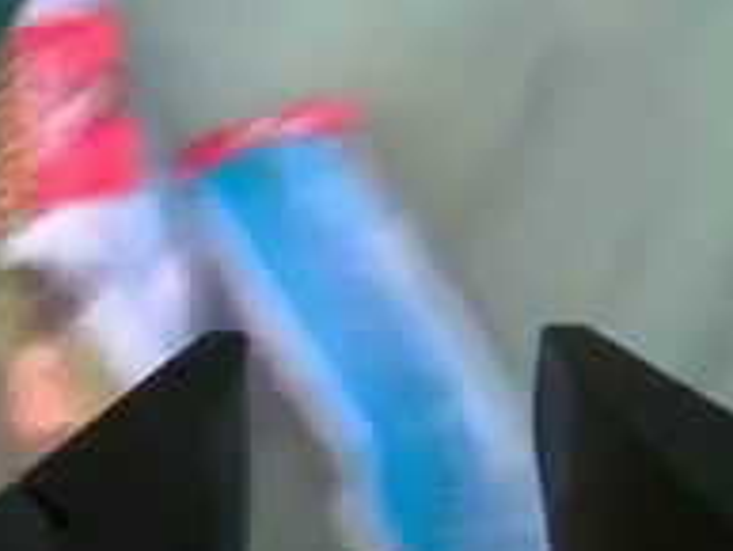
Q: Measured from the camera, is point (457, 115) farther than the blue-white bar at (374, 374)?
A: yes
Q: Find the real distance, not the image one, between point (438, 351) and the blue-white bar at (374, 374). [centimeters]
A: 1.1 centimeters
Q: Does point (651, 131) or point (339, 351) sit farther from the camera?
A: point (651, 131)
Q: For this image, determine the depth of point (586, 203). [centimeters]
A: 21.5 centimeters
